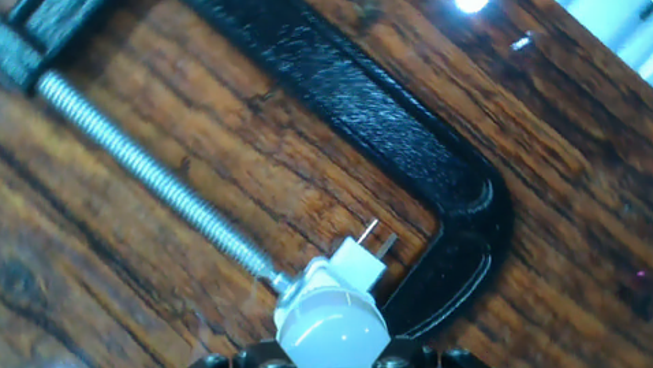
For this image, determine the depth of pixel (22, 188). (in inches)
14.4 in
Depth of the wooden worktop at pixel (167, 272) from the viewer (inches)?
14.3 in
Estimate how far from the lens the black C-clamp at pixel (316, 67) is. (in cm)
35.5 cm
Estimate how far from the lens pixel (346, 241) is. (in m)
0.346 m
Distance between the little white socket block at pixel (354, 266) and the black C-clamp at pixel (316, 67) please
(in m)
0.115 m
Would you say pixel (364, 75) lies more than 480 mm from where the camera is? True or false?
false
